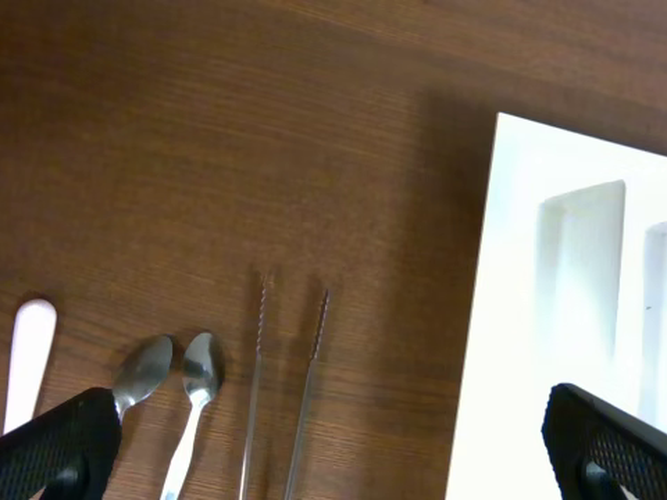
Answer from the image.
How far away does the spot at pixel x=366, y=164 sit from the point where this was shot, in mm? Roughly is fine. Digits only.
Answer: 321
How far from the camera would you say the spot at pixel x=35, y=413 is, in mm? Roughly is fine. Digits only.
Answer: 265
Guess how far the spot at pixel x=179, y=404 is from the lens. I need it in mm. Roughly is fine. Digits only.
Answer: 275
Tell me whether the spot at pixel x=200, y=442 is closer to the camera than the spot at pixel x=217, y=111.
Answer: Yes.
